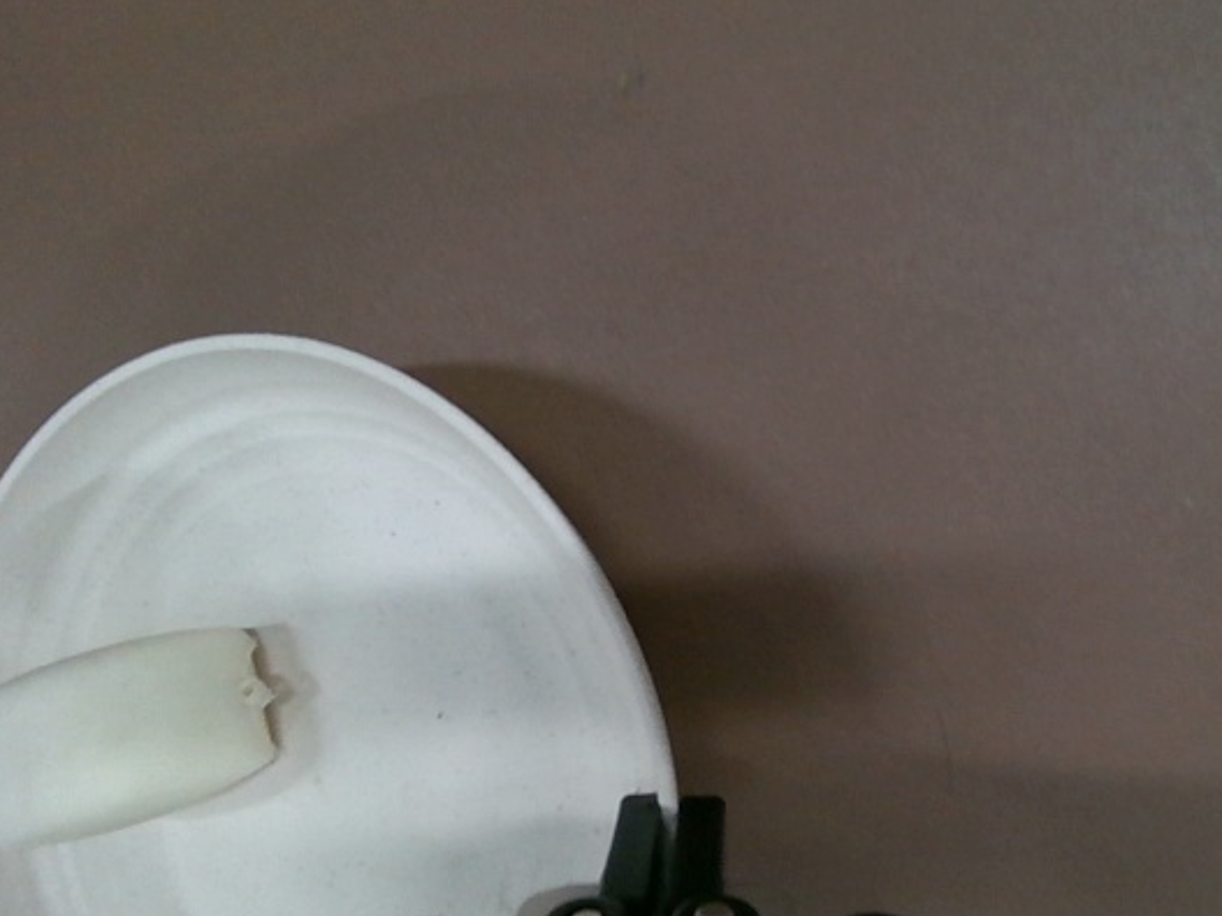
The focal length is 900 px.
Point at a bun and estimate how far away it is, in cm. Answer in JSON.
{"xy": [128, 733], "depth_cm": 21.0}
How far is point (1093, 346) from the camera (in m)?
0.177
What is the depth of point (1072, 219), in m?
0.176
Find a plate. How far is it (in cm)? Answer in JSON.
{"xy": [425, 564], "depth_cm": 21.6}
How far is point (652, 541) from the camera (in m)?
0.205
